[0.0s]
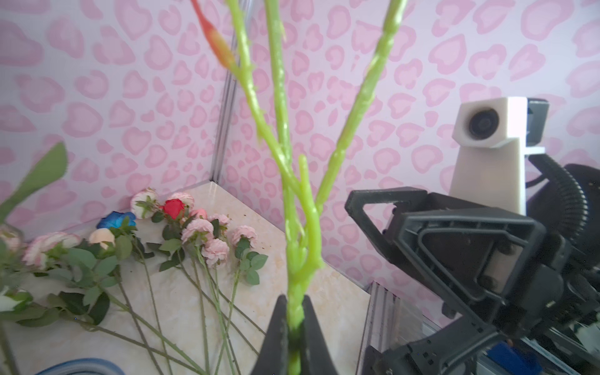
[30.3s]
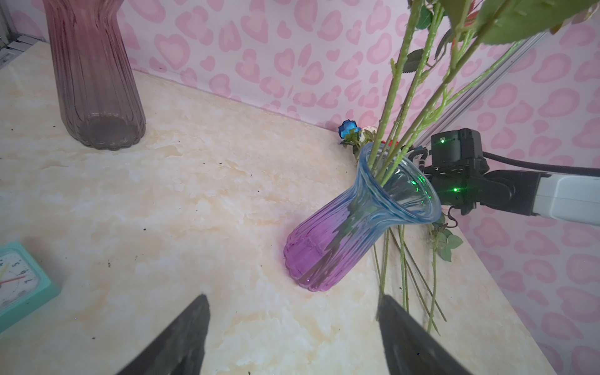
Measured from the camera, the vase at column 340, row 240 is 26.6cm away.
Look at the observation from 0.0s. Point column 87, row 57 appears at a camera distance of 41.9cm.
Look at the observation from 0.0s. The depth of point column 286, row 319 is 7.7cm.
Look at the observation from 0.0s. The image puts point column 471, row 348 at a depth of 35.8cm.
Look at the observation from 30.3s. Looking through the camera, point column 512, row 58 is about 63.8cm away.
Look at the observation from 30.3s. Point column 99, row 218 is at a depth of 28.0cm.
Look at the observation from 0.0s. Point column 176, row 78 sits 58.5cm from the camera.
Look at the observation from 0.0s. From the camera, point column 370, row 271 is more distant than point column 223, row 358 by 32.0cm.
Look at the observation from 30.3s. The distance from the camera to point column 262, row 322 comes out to 28.9cm.
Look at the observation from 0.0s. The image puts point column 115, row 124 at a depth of 51.2cm.
